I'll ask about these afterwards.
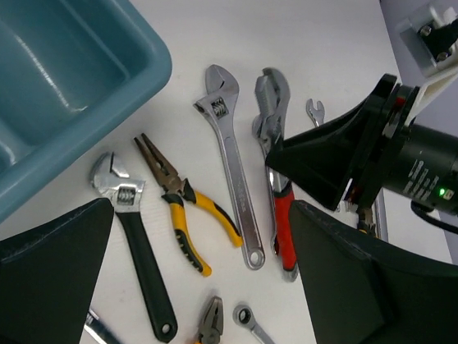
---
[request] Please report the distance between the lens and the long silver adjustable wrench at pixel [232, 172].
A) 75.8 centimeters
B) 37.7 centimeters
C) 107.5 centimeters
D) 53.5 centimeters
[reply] B
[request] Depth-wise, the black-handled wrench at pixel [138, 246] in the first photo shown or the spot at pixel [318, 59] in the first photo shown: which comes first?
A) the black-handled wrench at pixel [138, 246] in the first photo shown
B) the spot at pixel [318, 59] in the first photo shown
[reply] A
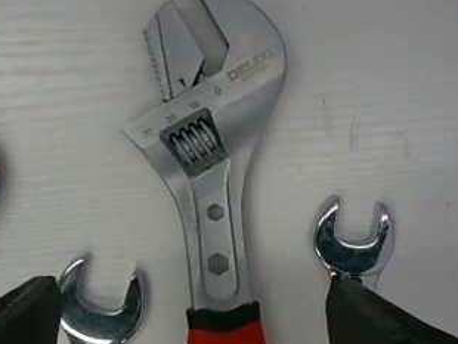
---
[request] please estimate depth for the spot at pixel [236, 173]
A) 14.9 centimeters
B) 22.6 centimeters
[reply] B
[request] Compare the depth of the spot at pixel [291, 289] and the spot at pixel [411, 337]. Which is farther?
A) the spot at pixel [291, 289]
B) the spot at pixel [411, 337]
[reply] A
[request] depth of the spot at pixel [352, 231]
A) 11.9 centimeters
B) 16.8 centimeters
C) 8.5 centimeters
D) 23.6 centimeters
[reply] D
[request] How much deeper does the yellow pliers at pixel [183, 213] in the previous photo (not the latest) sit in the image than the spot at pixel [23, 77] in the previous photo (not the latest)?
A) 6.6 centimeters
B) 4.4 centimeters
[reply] A
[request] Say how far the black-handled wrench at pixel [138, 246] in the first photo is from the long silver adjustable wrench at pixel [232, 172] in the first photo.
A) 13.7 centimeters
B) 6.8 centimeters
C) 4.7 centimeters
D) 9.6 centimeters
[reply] A
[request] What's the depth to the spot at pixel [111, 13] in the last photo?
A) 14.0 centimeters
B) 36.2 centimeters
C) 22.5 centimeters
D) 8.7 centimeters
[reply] C
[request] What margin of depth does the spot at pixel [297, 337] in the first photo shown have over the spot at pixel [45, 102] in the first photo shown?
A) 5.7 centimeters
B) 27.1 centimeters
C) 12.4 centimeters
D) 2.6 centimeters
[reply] C
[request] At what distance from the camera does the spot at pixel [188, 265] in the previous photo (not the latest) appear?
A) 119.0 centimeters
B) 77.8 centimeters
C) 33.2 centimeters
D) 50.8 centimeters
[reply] C
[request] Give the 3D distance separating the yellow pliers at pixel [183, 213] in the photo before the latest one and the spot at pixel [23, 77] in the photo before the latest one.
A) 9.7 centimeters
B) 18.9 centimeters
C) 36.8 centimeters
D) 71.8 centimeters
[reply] B
